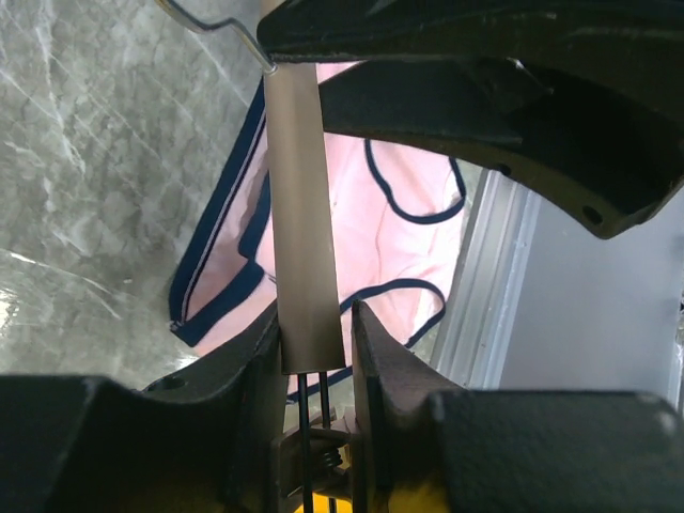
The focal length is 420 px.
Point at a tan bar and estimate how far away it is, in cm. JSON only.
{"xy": [300, 197], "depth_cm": 12.1}
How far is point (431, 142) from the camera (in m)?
0.14
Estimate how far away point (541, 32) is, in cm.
9.1
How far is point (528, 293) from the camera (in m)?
0.45
